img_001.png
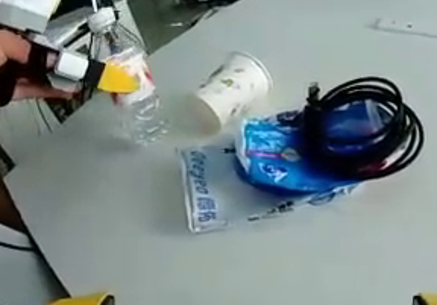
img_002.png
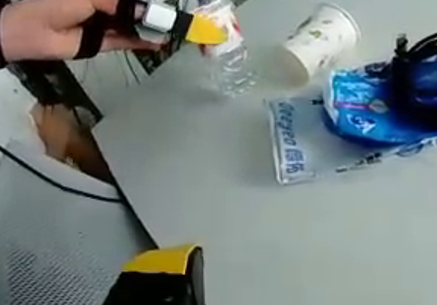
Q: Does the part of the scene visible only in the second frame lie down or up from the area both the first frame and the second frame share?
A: down
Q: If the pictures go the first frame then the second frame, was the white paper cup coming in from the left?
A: yes
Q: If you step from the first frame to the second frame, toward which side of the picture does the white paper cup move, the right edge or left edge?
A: right edge
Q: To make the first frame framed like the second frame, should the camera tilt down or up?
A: down
